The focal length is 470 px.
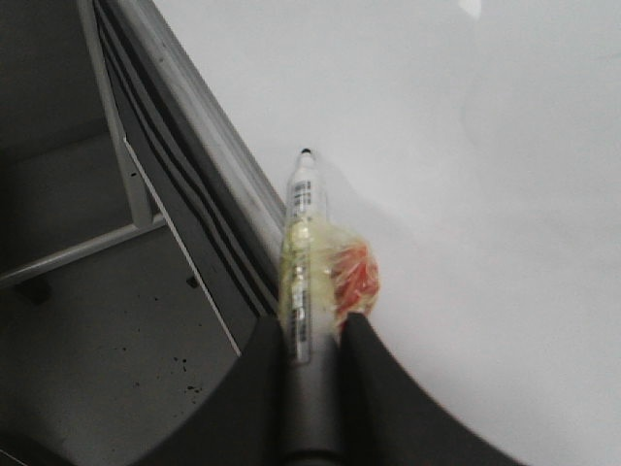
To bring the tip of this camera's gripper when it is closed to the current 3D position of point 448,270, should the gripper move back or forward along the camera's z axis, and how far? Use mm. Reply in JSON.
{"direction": "forward", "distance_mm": 51}

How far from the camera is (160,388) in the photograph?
97.7 centimetres

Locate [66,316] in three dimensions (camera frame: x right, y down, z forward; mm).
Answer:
(-521, 197, 1008)

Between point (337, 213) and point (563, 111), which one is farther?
point (337, 213)

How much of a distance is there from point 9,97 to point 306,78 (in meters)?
0.965

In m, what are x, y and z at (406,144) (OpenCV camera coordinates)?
(0.034, -0.029, 0.176)

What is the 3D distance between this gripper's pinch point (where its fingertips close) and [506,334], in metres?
0.075

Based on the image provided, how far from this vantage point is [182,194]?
0.470 metres

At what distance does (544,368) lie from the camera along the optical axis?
0.152m

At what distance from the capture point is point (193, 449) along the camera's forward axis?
6.5 centimetres

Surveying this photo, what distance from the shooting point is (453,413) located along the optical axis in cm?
17.0

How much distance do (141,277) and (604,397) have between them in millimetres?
1060

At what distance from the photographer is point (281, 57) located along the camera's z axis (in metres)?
0.208

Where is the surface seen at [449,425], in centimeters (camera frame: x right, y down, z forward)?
(2.0, 3.0, 7.0)

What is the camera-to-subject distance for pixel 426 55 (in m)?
0.169

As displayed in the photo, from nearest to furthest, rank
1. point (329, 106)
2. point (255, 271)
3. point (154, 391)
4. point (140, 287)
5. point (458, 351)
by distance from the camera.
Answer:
point (458, 351), point (329, 106), point (255, 271), point (154, 391), point (140, 287)

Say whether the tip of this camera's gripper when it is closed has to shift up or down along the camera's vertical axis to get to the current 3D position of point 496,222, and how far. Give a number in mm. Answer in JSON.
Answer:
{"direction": "up", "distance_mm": 32}

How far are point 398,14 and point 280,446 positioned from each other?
0.150 metres

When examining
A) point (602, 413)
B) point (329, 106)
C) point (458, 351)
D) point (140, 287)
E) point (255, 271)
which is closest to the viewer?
point (602, 413)

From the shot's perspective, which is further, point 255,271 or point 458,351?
point 255,271

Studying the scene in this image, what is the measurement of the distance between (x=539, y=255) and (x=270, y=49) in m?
0.139

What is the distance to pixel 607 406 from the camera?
5.58 inches

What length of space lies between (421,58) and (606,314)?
10.2 cm

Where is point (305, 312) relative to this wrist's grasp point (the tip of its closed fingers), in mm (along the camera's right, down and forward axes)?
(-3, -10, 1)

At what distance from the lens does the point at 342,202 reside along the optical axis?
194mm

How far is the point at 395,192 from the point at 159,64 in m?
0.151

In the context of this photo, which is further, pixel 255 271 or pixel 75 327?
pixel 75 327
